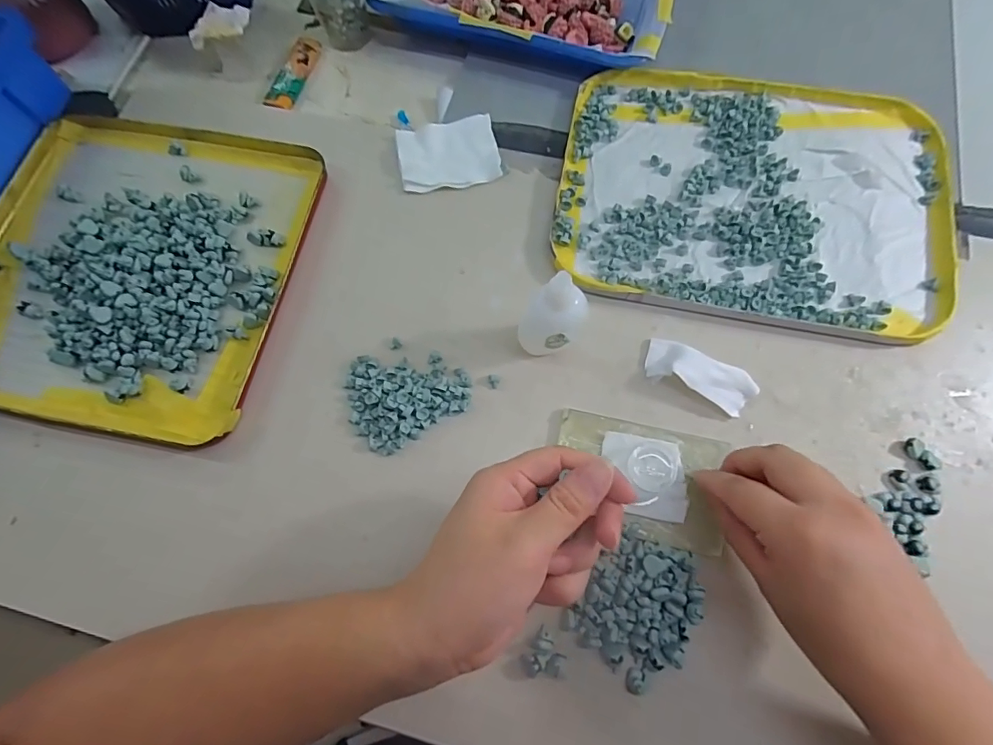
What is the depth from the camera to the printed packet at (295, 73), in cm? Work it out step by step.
Opposite edges: (313, 39), (275, 107)
Real size across the line of sight: about 6.9 cm
Apparent size = sqrt((313 - 275)^2 + (107 - 39)^2) = 78 px
Focal length: about 480 px
Depth = focal length * real size / apparent size = 480 * 6.9 / 78 = 42.5 cm
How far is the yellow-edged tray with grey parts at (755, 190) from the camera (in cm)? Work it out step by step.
Opposite edges: (562, 173), (958, 231)
Real size across the line of sight: about 30.0 cm
Apparent size = sqrt((958 - 562)^2 + (231 - 173)^2) = 400 px
Depth = focal length * real size / apparent size = 480 * 30.0 / 400 = 36.0 cm
